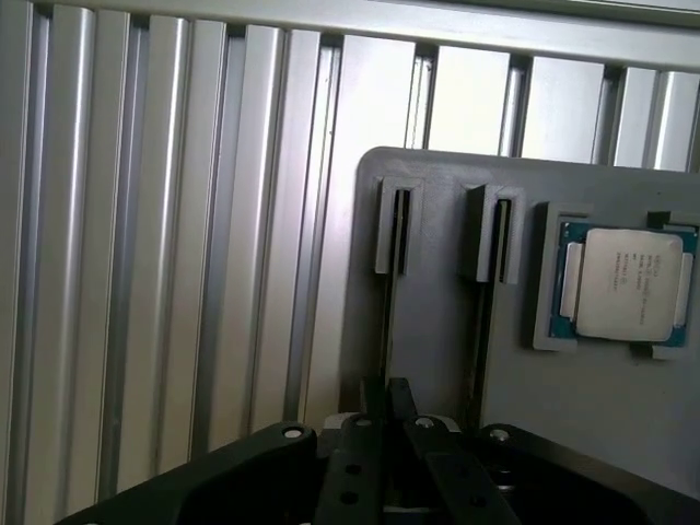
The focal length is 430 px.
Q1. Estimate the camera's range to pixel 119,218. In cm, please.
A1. about 18.3 centimeters

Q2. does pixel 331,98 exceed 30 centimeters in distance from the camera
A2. no

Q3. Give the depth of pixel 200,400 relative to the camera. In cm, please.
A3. about 18.7 centimeters

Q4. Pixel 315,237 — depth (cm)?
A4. about 18.3 centimeters

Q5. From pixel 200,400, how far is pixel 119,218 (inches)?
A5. about 3.4 inches

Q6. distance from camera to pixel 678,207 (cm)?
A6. about 17.4 centimeters

